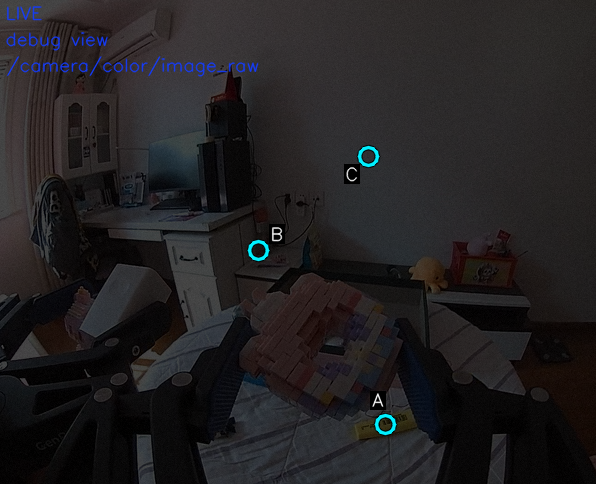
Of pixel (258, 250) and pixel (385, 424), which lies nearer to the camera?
pixel (385, 424)

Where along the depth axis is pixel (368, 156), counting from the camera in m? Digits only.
1.44

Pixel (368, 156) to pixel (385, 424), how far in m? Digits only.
1.38

